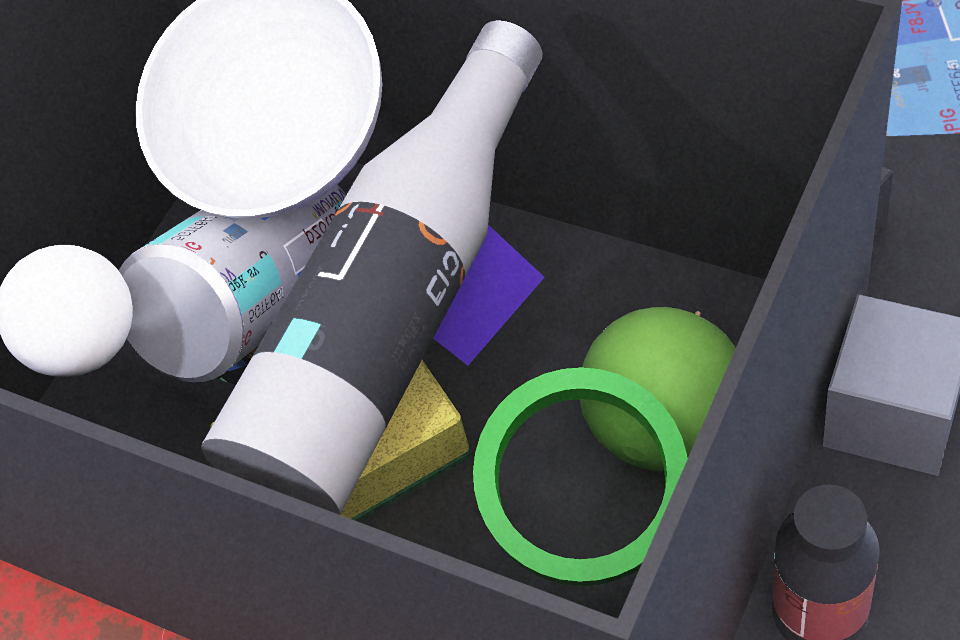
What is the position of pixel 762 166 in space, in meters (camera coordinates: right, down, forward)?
(0.137, -0.074, 0.762)

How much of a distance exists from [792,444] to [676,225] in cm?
15.8

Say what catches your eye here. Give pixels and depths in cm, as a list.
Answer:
- cube (895, 385): 73.1 cm
- bowl (258, 103): 74.3 cm

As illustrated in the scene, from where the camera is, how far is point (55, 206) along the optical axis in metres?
0.821

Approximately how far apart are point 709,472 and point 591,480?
23.4 centimetres

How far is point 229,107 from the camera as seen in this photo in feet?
2.448

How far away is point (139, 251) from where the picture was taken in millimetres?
685

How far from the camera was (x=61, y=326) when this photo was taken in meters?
0.647

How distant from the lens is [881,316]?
2.469 feet

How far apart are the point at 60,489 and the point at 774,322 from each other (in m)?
0.300

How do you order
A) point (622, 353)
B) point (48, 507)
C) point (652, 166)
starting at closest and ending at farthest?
point (48, 507) < point (622, 353) < point (652, 166)

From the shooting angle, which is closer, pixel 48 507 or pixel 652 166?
pixel 48 507

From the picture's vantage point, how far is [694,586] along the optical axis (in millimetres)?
593

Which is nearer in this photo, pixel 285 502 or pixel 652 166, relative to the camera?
pixel 285 502

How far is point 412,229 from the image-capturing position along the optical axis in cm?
62.7

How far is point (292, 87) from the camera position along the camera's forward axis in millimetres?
740

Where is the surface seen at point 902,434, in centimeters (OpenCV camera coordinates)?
(20.0, 5.4, 74.4)

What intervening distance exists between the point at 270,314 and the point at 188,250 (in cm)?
5.0
